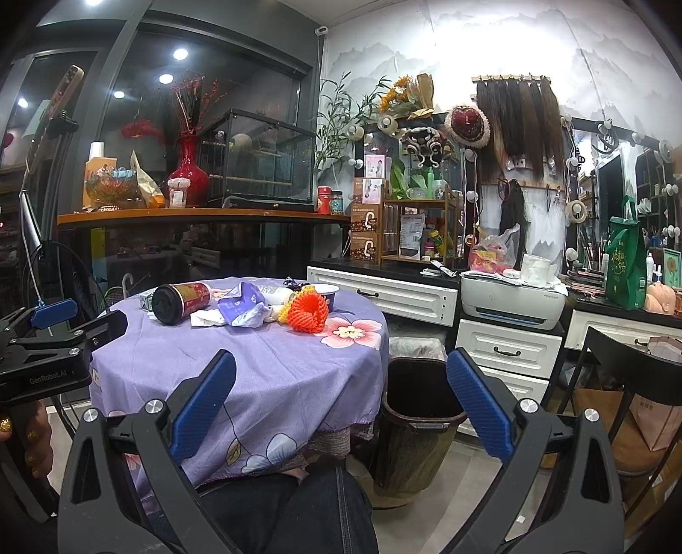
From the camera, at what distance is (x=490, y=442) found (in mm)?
69

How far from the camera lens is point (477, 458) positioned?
83.4 cm

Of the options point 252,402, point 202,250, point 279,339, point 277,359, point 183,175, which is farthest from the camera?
point 202,250

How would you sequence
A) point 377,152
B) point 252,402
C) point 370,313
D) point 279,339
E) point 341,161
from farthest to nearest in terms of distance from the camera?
1. point 341,161
2. point 377,152
3. point 370,313
4. point 279,339
5. point 252,402

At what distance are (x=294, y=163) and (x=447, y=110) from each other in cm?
103.3

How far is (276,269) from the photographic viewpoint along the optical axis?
2.08 m

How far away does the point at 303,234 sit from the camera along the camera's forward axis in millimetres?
1917

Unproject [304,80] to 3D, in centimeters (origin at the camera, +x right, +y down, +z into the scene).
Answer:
(-30.5, -162.2, 171.3)

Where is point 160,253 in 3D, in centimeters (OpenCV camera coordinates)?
(-142.0, -18.1, 170.6)

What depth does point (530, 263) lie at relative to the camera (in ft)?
2.42

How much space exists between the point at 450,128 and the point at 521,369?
1.13 meters

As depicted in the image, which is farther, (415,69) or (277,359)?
(415,69)

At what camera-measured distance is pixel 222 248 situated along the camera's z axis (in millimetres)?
2002

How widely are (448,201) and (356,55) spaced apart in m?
1.48

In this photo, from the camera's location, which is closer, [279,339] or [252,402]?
[252,402]

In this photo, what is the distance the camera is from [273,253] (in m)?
2.06

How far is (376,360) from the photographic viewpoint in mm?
461

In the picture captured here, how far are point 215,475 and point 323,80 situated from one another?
7.438 ft

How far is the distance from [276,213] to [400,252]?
65.3 centimetres

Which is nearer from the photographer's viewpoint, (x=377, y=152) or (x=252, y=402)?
(x=252, y=402)

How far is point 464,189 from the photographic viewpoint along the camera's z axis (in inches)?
45.51

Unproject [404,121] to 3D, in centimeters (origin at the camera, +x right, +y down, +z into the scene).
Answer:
(37.0, -90.4, 130.3)

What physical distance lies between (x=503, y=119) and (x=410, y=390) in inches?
51.57
